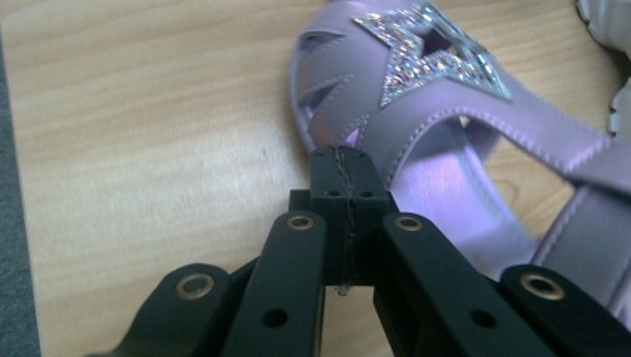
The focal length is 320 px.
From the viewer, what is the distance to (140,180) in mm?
112

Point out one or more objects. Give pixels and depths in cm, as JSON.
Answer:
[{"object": "lilac sandal", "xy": [438, 140], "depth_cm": 12.1}, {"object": "wooden tabletop", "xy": [149, 140], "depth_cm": 11.6}]

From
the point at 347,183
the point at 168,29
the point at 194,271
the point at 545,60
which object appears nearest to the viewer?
the point at 194,271

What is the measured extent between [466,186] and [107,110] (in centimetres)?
13.1

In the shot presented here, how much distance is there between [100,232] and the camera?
10.4cm

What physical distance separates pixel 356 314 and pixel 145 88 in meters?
0.12

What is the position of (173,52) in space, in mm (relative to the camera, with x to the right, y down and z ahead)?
(-57, -50, 128)

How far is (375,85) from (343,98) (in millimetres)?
12

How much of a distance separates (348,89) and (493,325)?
0.09m

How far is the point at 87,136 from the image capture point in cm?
11.2

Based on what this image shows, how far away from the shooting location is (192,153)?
11.8cm

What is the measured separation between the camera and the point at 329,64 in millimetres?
123

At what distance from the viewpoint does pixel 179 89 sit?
0.407ft

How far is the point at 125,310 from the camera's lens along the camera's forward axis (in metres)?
0.10

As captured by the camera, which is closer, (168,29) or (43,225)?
(43,225)

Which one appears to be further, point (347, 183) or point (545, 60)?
point (545, 60)

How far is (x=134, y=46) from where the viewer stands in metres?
0.12

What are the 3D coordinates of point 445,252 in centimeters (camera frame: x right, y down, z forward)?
(2.7, 1.5, 6.6)
